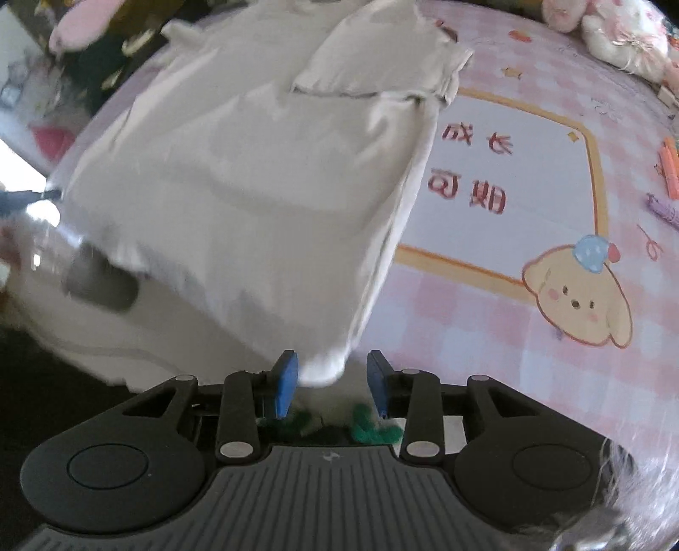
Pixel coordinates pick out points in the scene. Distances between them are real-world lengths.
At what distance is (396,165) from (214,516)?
0.198 metres

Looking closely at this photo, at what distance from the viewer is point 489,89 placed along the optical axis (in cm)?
20.5

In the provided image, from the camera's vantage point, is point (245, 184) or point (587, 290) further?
point (245, 184)

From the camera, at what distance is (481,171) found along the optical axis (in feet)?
0.582

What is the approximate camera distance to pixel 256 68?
27.0 centimetres

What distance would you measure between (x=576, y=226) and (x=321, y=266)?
6.44 inches

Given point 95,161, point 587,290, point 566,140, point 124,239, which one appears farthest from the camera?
point 95,161

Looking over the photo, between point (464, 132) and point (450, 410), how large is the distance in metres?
0.191

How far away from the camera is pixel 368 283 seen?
162 mm

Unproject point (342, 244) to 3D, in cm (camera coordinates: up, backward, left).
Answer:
(2.1, -17.5, -0.8)

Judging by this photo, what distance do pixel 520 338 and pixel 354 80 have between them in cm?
23.1

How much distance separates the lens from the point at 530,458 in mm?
46

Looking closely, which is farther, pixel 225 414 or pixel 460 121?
pixel 460 121

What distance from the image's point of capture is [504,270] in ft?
0.503

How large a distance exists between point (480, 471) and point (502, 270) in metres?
0.133

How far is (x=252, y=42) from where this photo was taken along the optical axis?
30.5 cm

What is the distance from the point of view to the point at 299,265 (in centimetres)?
17.8

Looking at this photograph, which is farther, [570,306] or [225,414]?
[570,306]

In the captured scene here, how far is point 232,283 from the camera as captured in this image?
18.6 centimetres

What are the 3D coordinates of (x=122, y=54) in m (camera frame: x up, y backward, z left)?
(0.530, -0.469, 0.479)

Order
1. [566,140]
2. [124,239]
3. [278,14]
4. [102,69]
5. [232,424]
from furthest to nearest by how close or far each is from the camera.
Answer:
[102,69], [278,14], [124,239], [566,140], [232,424]

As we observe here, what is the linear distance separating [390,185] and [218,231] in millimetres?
114

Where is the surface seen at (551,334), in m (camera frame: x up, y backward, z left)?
(-0.028, -0.135, -0.118)
